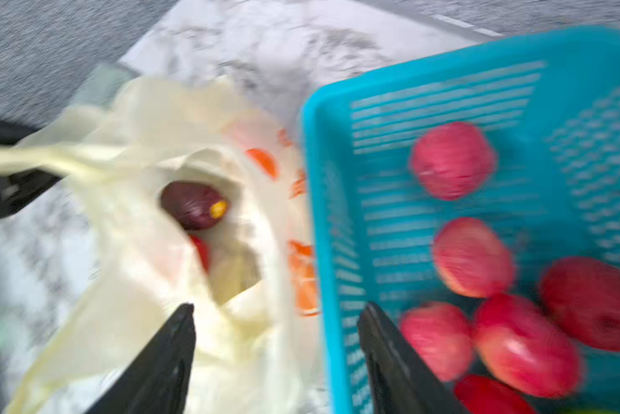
Operator: Tell me: which way should the gripper move sideways to avoid the smooth red fruit seen at (454, 157), left or right?
Options: left | right
Robot: left
Operator: With respect to the picture, does the smooth red fruit seen at (454, 157) head down or up to reach the wrinkled red apple seen at (526, 351)?
Options: up | down
Robot: down
Operator: State whether the wrinkled red apple seen at (526, 351) appears to the right or left of the fingertips in the image.
Options: left | right
Robot: right
